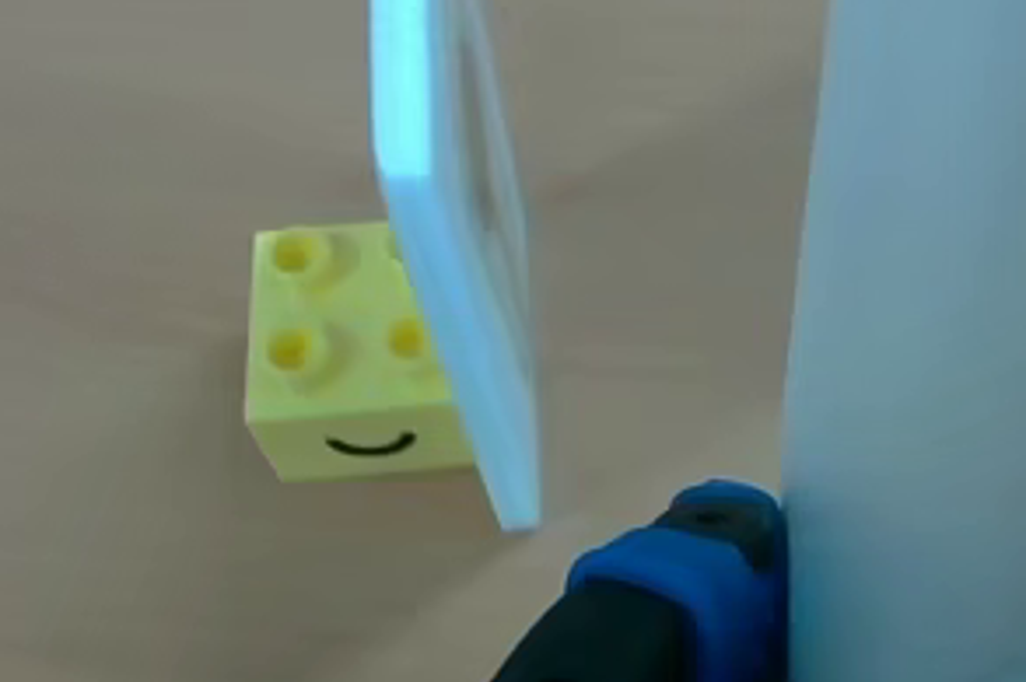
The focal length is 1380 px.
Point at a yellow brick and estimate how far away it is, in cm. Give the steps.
Location: (351, 400)
Edges: (334, 227), (363, 474)
Size in pixels = sqrt((363 - 334)^2 + (474 - 227)^2) = 249 px
Actual size ≈ 3.3 cm
Depth = focal length * actual size / size in pixels = 1380 * 3.3 / 249 = 18.3 cm
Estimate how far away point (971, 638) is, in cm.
6.7
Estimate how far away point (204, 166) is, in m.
0.221
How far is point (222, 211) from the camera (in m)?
0.217
